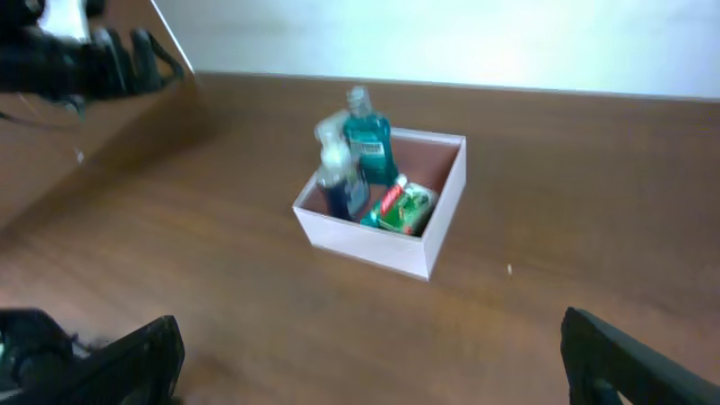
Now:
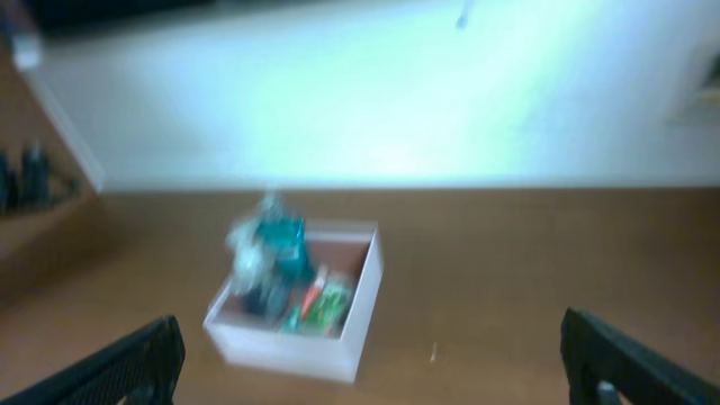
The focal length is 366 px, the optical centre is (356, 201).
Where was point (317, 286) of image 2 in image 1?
[399, 184]
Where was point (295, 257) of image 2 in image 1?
[380, 153]
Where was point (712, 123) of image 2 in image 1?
out of view
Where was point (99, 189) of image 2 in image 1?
[195, 71]
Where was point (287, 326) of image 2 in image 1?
[368, 219]
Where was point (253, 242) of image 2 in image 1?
[340, 135]
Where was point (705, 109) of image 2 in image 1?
out of view
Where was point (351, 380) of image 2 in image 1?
[426, 277]
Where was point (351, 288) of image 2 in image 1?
[435, 190]
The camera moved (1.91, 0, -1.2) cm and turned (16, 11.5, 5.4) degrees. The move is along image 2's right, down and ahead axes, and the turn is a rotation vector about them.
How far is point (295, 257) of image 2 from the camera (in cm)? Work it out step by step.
Same point in image 1: (380, 153)
Lens distortion: small
Without the rotation = (380, 153) rotated by (-16, -11.5, -5.4) degrees = (306, 258)
Parallax in x = 306 - 295 = 11 px
Pixels from centre = 306 - 356 = -50 px
Depth = (focal length * move right - pixels from centre * move ahead) / parallax = (366 * 1.91 - (-50) * (-1.2)) / 11 = (699.06 - 60) / 11 = 639.06 / 11 = 58.1 cm
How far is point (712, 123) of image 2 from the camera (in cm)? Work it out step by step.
Same point in image 1: out of view, so can't triangulate
Estimated depth ~ 60.7 cm
